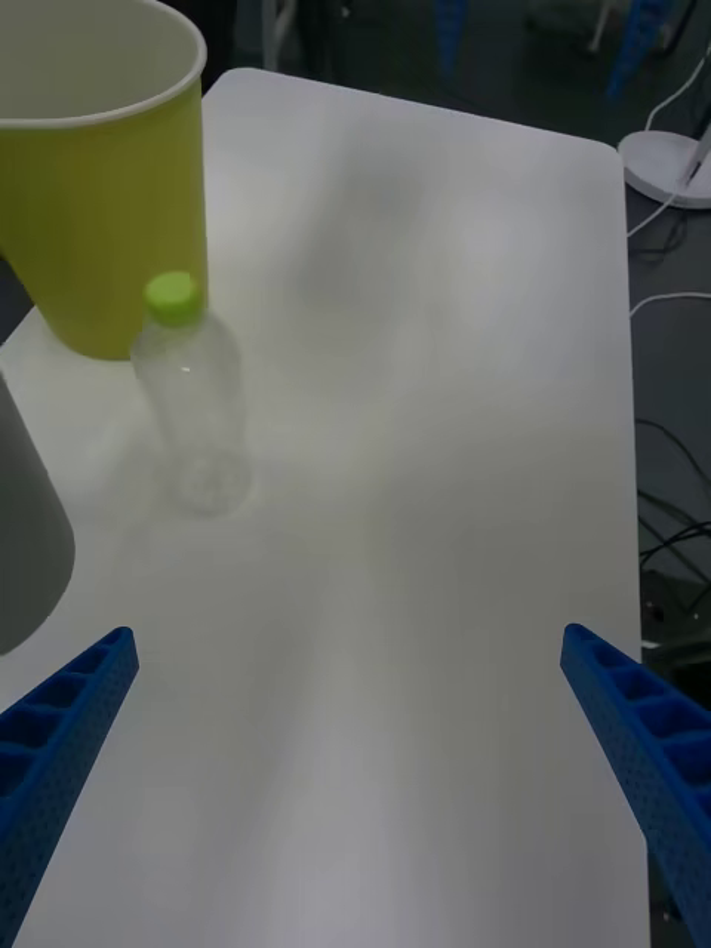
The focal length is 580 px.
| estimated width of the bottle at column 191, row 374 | 5.7 cm |
